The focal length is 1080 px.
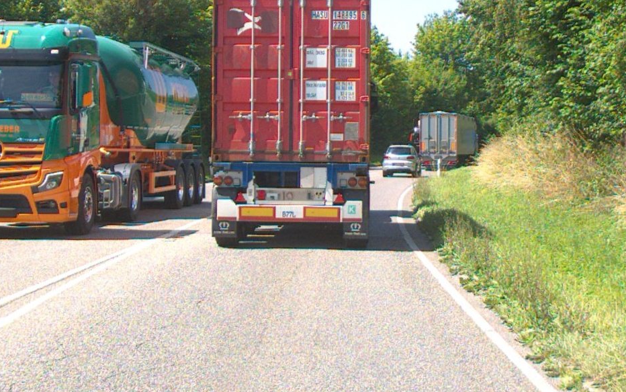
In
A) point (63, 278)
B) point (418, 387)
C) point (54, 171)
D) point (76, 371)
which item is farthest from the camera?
point (54, 171)

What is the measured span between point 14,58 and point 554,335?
13.0 meters

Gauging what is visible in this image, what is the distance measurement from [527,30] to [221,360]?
1801cm

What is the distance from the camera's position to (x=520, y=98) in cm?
3575

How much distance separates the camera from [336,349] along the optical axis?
27.1 feet

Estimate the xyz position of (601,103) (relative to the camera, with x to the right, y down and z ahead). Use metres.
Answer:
(5.61, -1.72, 21.09)

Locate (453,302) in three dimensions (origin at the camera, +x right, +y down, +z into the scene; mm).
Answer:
(1377, 996, 10675)

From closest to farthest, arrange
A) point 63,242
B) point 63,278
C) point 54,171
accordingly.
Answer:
1. point 63,278
2. point 63,242
3. point 54,171

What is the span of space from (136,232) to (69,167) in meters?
1.64

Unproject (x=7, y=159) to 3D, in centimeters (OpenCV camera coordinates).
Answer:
(-529, -60, 1874)

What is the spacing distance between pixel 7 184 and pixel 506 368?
506 inches

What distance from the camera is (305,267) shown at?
537 inches

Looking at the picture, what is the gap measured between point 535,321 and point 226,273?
4.78 metres

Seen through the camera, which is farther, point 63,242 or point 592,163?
point 592,163

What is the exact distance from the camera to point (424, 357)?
7917mm

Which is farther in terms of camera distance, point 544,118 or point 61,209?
point 544,118

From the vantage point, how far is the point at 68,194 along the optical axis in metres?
18.6

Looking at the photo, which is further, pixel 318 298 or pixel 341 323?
pixel 318 298

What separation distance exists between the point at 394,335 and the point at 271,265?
511cm

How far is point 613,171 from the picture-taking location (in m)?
19.4

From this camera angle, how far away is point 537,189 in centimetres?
2596

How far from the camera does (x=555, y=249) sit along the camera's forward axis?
43.5 ft

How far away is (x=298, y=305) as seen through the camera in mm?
10371
